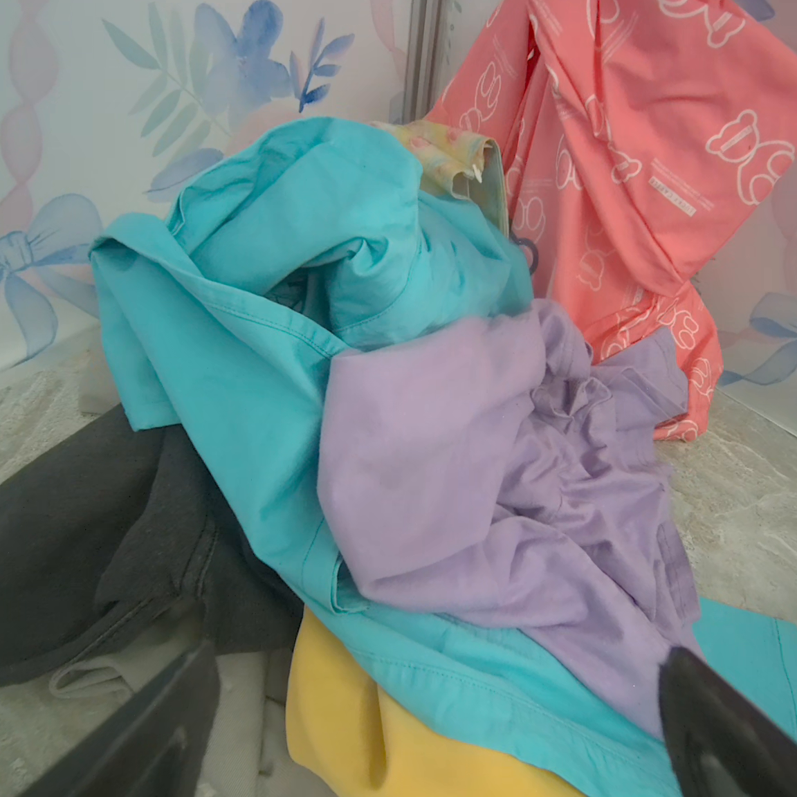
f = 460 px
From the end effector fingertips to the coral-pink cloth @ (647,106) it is 41.1cm.
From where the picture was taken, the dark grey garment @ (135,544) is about 24.9cm away.
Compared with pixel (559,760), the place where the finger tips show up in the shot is higher.
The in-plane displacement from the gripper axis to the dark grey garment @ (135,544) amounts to 15.9cm to the left and 8.6cm down.
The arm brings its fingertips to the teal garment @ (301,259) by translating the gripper 7.0cm to the left, 4.1cm up and 19.9cm forward.
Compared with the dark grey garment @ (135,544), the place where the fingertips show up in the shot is lower.
